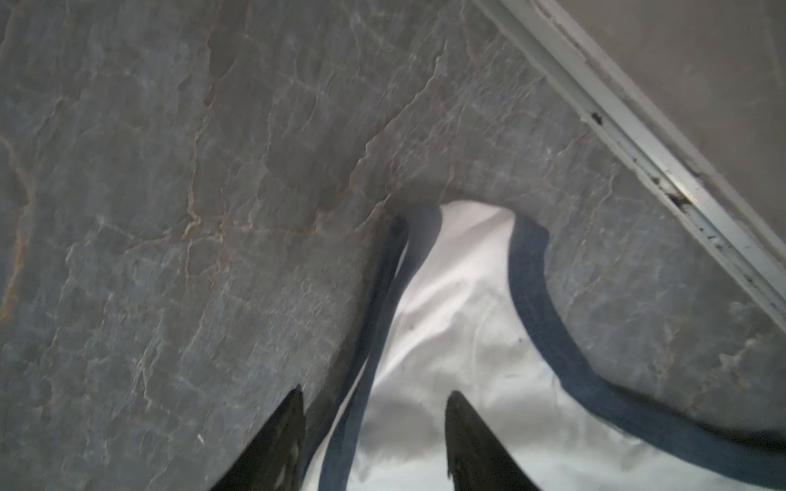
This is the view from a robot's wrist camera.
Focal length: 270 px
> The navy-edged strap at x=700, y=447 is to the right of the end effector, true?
Yes.
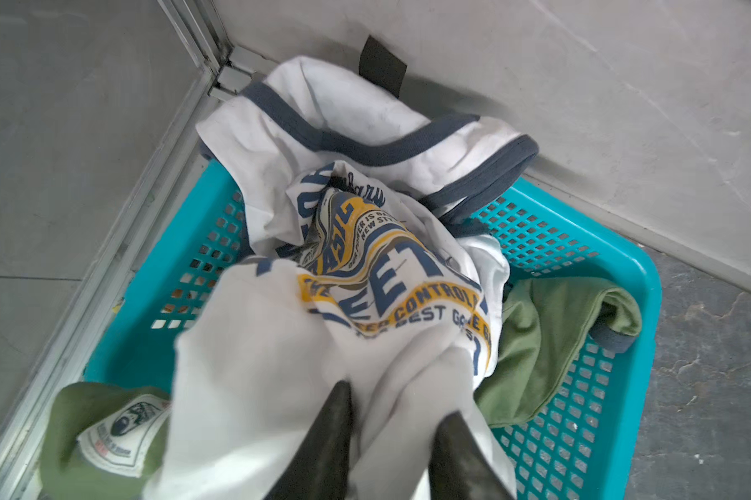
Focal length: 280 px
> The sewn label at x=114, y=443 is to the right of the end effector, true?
No.
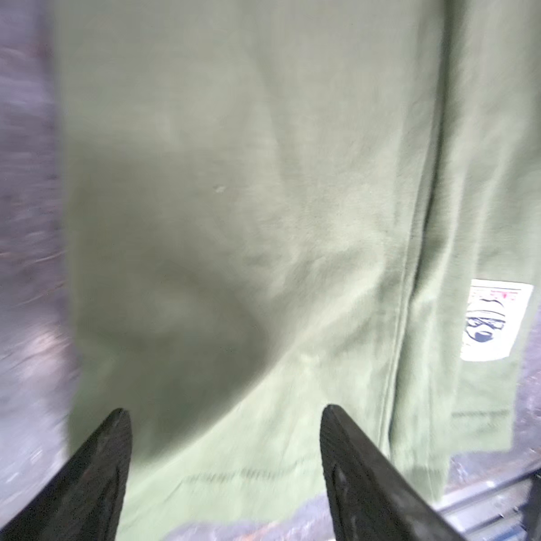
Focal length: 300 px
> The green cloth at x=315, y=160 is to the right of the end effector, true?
Yes.
